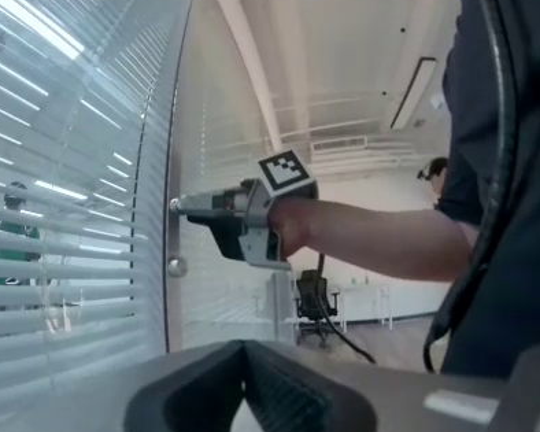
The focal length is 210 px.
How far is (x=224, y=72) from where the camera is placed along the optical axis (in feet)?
2.458

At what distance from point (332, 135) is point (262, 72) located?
1.599m

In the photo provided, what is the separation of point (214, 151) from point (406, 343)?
2785mm

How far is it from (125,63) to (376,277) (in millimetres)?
3529

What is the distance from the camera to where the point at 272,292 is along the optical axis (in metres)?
1.137

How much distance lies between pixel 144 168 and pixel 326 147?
3.328 m

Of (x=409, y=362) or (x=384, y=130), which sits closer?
(x=409, y=362)

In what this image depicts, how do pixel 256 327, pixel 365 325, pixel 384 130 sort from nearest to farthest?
pixel 256 327, pixel 365 325, pixel 384 130

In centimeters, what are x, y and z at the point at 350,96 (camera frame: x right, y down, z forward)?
(113.3, -163.7, 268.2)

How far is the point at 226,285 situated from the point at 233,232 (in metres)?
0.283

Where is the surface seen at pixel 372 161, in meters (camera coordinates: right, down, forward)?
(1.569, -0.848, 3.106)

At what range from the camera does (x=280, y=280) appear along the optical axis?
1.381 m

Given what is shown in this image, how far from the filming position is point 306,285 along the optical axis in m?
2.978

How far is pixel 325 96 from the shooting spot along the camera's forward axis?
8.865 feet

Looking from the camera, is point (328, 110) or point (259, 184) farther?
point (328, 110)

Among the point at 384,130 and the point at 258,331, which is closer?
the point at 258,331

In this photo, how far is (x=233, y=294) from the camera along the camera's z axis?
0.562 metres

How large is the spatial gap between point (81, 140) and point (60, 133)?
2.6 centimetres

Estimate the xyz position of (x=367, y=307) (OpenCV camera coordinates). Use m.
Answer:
(1.518, 1.338, 2.885)

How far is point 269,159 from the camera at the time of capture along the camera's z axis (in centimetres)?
27.2

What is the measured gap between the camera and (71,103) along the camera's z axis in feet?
0.506

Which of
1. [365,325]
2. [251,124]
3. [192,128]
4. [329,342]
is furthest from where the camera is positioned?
[365,325]

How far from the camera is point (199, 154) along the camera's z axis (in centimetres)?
46.8
